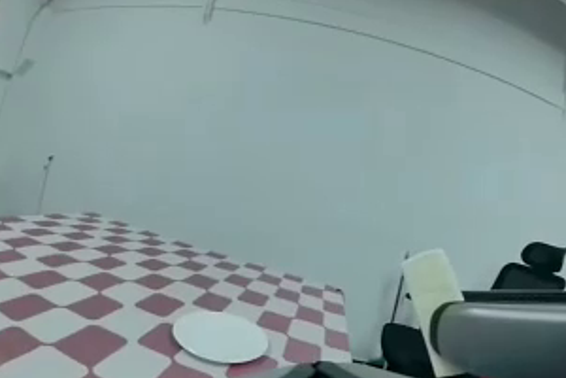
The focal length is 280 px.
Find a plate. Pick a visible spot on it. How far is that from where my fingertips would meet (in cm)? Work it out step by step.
Where the fingertips would meet: at (325, 361), depth ~ 11.0 cm
Plate: at (221, 339), depth ~ 43.1 cm
Ahead = object depth - fingertip depth = 43.1 - 11.0 = 32.1 cm
Right of the fingertips ~ -14.3 cm
Down from the fingertips ~ 12.1 cm
Total distance = sqrt(ahead**2 + right**2 + down**2) = sqrt(32.1**2 + (-14.3)**2 + 12.1**2) = 37.2 cm
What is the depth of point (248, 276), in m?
0.794
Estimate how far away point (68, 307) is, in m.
0.368
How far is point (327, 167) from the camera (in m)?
1.658
